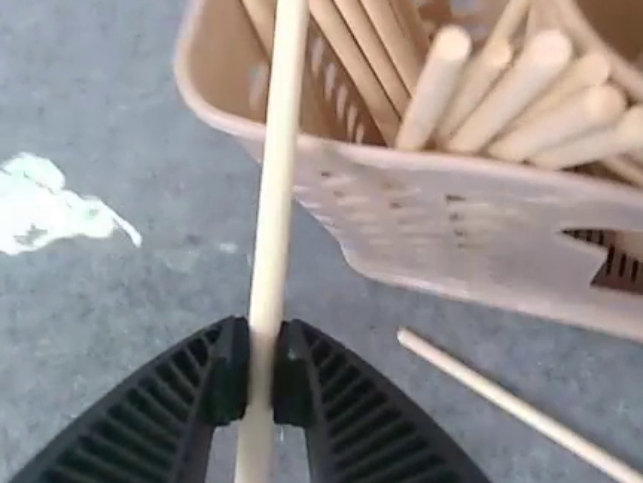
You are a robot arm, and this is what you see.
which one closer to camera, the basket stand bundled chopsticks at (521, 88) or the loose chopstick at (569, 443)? the basket stand bundled chopsticks
